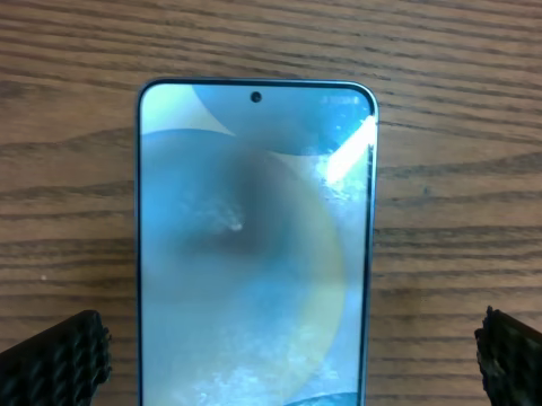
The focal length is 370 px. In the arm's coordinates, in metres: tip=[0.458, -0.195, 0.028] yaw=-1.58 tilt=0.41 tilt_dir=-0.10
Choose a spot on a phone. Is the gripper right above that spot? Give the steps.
Phone: at (254, 248)
Where the gripper would land: (277, 305)
Offset right in the picture ≈ -0.007 m
Offset up in the picture ≈ 0.019 m
Picture right, in the arm's axes = (cos(yaw), sin(yaw)) = (cos(-1.58), sin(-1.58)) = (-0.009, -1.000)
Picture up, in the arm's axes = (-sin(yaw), cos(yaw)) = (1.000, -0.009)
Move = offset right · picture right + offset up · picture up = -0.007 · (-0.009, -1.000) + 0.019 · (1.000, -0.009) = (0.019, 0.007) m
New position = tip + move = (0.458, -0.195) + (0.019, 0.007) = (0.477, -0.188) m
Length of the move = √(0.019² + 0.007²) = 0.02025 m
Lined up (within 0.02 m)? 0.02025 ≥ 0.02, so no
